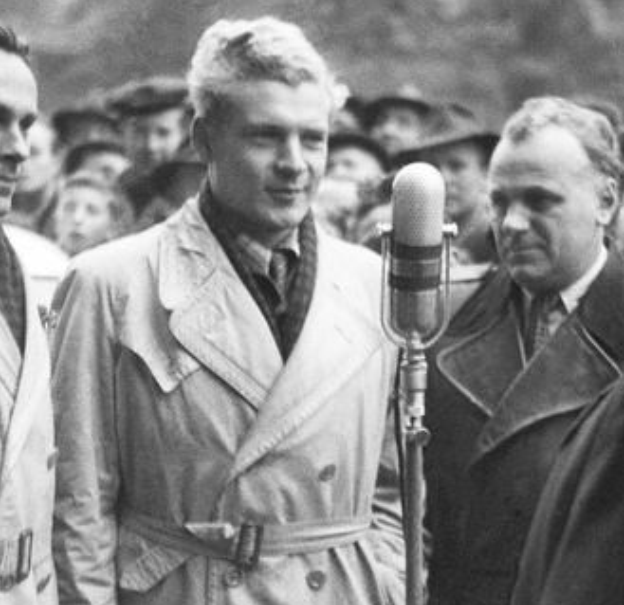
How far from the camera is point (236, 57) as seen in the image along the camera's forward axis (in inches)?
178

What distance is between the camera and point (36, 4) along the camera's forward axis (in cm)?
1797

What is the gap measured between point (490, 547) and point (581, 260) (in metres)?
0.77

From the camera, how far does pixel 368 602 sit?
446cm

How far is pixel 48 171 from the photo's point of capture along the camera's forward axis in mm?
11276

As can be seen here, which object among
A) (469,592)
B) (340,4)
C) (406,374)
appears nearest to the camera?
(406,374)

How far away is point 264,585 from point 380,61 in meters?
12.2

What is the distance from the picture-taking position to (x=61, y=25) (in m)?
17.7

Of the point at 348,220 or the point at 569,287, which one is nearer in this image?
the point at 569,287

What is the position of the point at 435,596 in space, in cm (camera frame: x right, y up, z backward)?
(29, -69, -468)

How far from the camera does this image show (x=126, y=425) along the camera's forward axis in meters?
4.39

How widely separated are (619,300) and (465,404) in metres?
0.44

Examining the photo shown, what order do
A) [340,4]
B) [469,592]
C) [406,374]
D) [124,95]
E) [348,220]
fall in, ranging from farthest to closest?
[340,4] → [124,95] → [348,220] → [469,592] → [406,374]

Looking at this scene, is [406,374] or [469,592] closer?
[406,374]

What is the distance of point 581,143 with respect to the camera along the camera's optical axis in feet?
16.7

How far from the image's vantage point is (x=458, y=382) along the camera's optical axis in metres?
4.81

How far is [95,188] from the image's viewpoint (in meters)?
9.61

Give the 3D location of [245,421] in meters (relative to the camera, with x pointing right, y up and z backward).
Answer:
(-0.14, -0.26, -4.36)

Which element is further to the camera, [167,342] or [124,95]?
[124,95]

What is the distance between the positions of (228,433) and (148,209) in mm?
3578

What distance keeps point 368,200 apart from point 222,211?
4.43 meters

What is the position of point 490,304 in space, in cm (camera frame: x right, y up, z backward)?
(44, -1, -500)

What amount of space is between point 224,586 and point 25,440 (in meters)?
0.60
